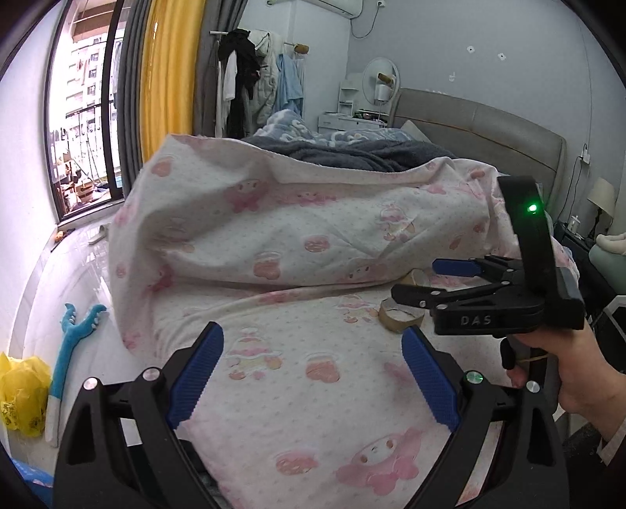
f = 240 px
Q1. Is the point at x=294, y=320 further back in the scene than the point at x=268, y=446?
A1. yes

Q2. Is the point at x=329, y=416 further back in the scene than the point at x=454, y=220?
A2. no

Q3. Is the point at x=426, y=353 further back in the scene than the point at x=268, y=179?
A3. no

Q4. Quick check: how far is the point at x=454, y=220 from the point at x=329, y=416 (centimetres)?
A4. Roughly 29.7 cm.

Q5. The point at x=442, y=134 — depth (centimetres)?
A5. Roughly 148.2 cm from the viewpoint.

